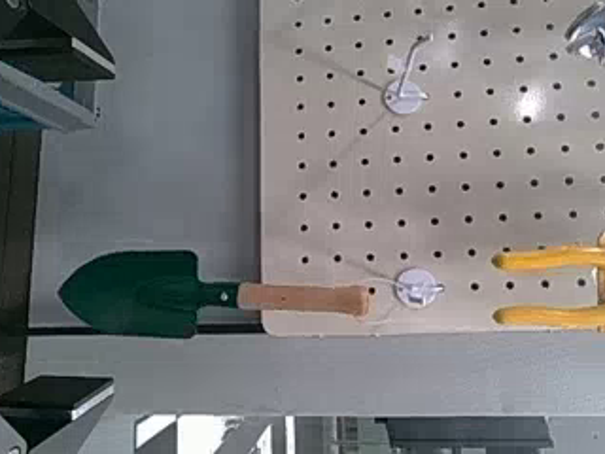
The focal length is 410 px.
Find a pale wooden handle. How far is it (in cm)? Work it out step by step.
Pixel: (341, 299)
Edges: (239, 298), (367, 300)
Size in the image = √((367 - 239)² + (300 - 298)²) = 128 px
Physical size ≈ 8.7 cm
Depth = focal length · physical size / size in the image = 410 · 8.7 / 128 = 27.9 cm
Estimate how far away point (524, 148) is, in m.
0.357
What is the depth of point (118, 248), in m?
0.418
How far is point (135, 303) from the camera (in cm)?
28.6
